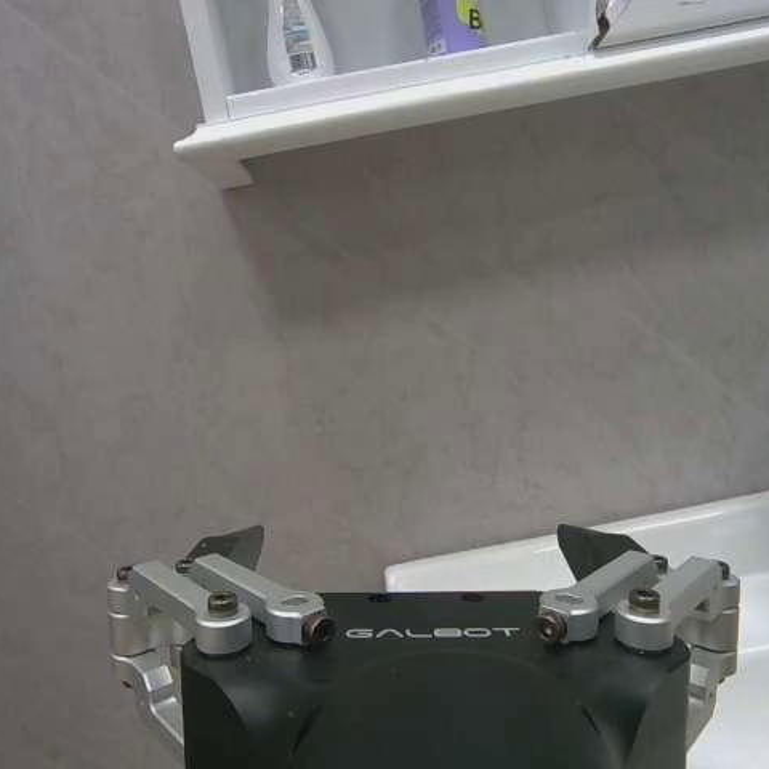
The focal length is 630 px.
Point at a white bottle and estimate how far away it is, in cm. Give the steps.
Location: (300, 55)
Edge pixels: (268, 42), (327, 42)
Size in the image = 327 - 268 = 59 px
Real size ≈ 4.3 cm
Depth = focal length × real size / size in the image = 630 × 4.3 / 59 = 45.9 cm
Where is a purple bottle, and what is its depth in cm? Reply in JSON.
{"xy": [452, 32], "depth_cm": 45.3}
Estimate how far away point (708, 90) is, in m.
0.54
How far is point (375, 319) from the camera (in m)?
0.56
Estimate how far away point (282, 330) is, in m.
0.56
